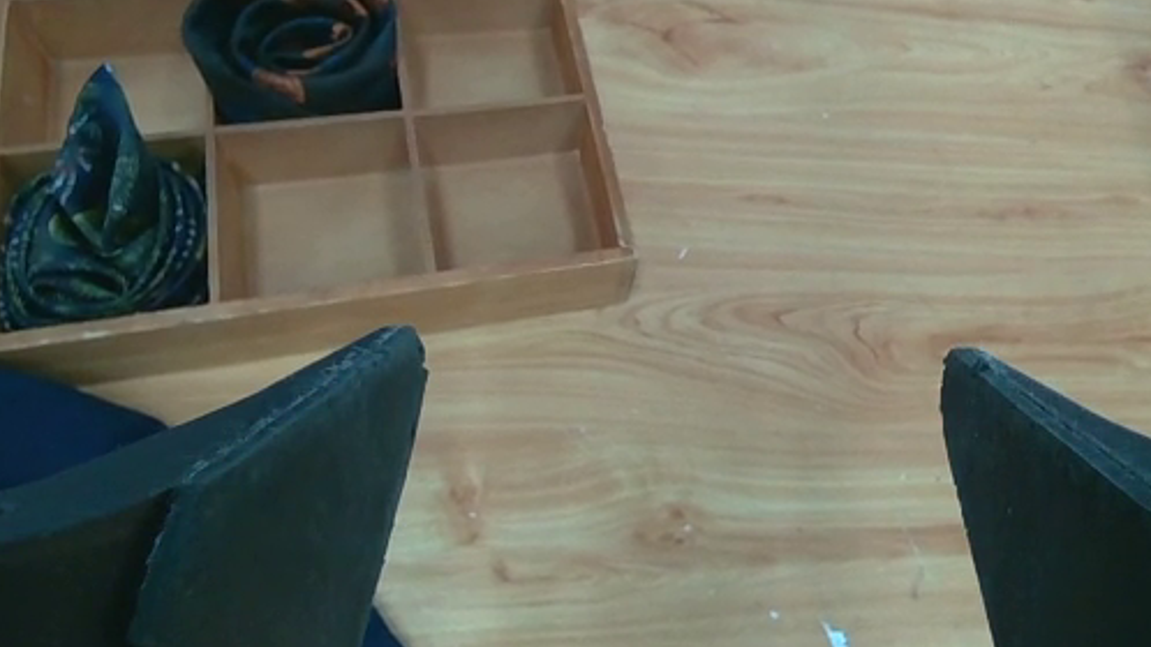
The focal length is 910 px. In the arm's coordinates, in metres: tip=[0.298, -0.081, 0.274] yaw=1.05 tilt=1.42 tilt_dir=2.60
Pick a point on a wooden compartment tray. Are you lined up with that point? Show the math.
Wooden compartment tray: at (502, 183)
Where the gripper would land if it went straight down: (572, 614)
Offset right in the picture: about -0.053 m
Offset up in the picture: about 0.199 m
Picture right, in the arm's axes = (cos(yaw), sin(yaw)) = (cos(1.05), sin(1.05)) = (0.498, 0.867)
Picture up, in the arm's axes = (-sin(yaw), cos(yaw)) = (-0.867, 0.498)
Move = offset right * picture right + offset up * picture up = -0.053 * (0.498, 0.867) + 0.199 * (-0.867, 0.498) = (-0.199, 0.053) m
New position = tip + move = (0.298, -0.081) + (-0.199, 0.053) = (0.099, -0.028) m
Distance to move = sqrt((-0.199)^2 + 0.053^2) = 0.206 m
Lined up (within 0.02 m)? 0.206 >= 0.02, so no
